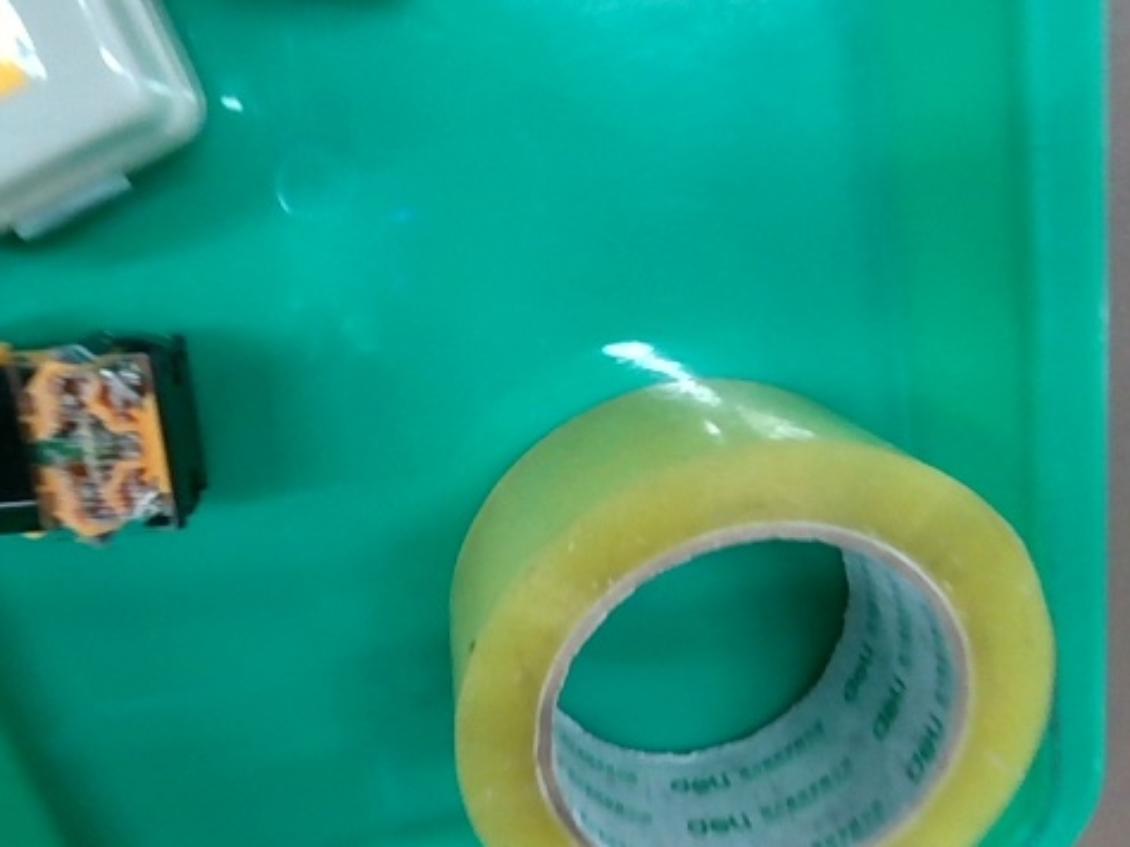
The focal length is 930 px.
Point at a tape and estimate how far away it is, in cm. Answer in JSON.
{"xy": [838, 810], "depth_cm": 19.6}
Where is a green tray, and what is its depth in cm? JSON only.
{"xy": [821, 184], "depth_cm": 17.5}
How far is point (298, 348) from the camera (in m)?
0.18
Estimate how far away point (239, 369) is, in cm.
18.1
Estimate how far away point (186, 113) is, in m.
0.14
